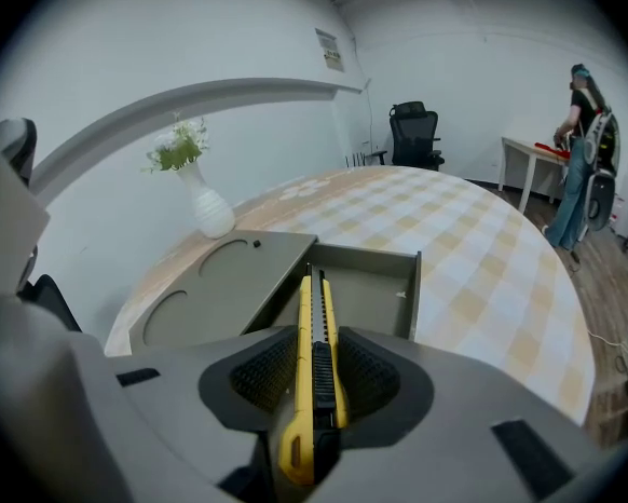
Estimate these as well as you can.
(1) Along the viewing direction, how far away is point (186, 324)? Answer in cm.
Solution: It's 12.7 centimeters away.
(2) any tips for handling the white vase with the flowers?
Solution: Grip it gently around the body and keep it upright so it doesn't tip or break.
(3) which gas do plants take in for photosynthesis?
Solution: Carbon dioxide
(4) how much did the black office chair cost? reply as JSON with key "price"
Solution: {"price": "can't tell from the photo"}
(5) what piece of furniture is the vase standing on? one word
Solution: Table
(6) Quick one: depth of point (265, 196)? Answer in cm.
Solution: Around 58.5 centimeters.
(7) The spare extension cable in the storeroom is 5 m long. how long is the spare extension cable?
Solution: 5 m
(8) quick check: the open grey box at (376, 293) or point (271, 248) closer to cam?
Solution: The open grey box at (376, 293).
